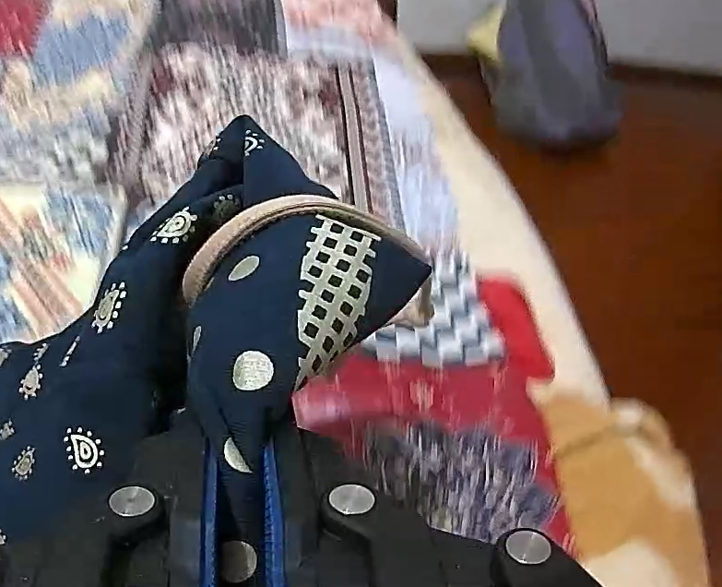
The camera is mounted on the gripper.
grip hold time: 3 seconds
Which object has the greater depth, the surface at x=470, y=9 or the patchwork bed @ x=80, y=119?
the surface at x=470, y=9
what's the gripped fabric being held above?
a patchwork bedspread
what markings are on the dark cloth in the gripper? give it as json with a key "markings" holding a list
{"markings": ["dots", "paisley shapes", "grid"]}
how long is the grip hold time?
the grip hold time is 3 seconds.
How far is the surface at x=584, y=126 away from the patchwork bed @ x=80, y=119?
about 114.7 cm
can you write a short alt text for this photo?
a black gripper holds a piece of navy patterned fabric over a colorful patchwork bedspread.
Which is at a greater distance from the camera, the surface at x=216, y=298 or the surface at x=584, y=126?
the surface at x=584, y=126
